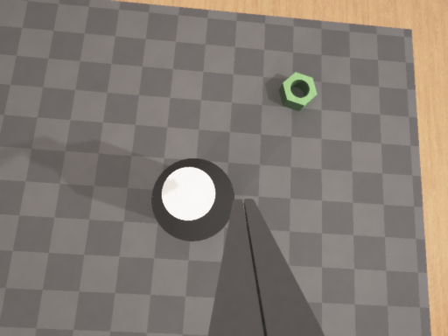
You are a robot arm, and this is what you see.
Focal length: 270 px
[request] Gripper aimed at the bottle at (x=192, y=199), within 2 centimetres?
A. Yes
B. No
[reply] B
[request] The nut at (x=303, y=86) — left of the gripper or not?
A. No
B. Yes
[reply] A
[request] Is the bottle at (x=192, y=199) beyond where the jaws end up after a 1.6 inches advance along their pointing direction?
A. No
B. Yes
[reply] A
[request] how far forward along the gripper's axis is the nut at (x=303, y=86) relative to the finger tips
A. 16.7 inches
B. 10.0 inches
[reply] B
